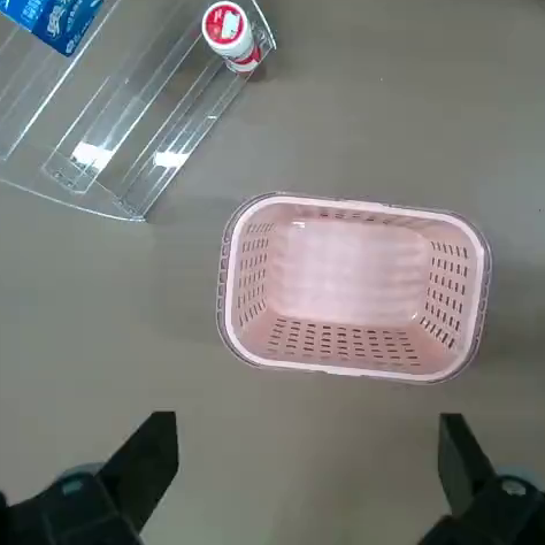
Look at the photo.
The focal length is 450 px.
- depth of the basket seen at (355, 207) (centimeters): 49
- Up or down in image to aim the jaws at the basket seen at (355, 207): up
- the basket seen at (355, 207) left/right of gripper: right
